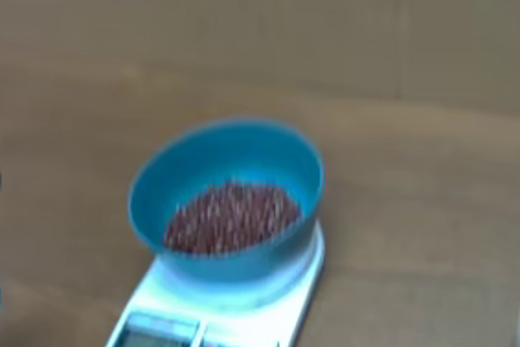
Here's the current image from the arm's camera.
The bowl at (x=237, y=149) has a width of 6 in.
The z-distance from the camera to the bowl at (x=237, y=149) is 23 in.
